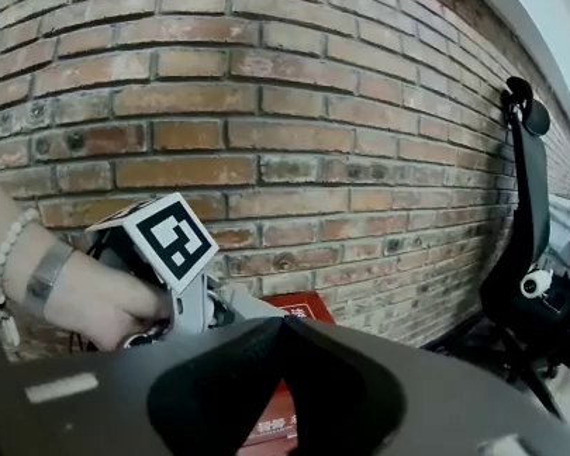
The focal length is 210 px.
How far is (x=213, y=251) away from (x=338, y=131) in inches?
12.73

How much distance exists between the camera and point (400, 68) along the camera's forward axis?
0.360 meters

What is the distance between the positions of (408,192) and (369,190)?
4.85 inches

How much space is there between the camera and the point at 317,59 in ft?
1.039

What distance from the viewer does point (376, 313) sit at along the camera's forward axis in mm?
579

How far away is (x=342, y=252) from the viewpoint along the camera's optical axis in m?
0.465

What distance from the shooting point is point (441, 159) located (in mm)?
468

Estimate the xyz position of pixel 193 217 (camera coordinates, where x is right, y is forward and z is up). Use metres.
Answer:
(-0.082, 0.181, 0.009)

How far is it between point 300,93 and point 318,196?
193 millimetres

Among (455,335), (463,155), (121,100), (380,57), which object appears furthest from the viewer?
(455,335)

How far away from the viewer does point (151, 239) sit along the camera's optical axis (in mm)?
137

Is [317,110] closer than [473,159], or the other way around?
[317,110]

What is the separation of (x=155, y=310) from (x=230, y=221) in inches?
9.45

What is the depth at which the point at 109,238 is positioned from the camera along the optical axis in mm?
141

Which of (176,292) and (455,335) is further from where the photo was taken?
(455,335)

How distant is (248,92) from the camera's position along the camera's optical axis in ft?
1.012

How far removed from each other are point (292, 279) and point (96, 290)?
369 millimetres

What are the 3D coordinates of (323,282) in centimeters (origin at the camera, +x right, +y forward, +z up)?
(8.7, 47.6, -12.5)

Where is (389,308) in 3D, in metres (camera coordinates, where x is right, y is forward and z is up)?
(0.317, 0.591, -0.251)

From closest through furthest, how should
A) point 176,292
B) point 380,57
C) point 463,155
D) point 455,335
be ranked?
point 176,292
point 380,57
point 463,155
point 455,335

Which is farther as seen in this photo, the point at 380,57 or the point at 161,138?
the point at 380,57

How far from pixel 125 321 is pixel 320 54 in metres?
0.465

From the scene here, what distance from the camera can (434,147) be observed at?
44.9 cm
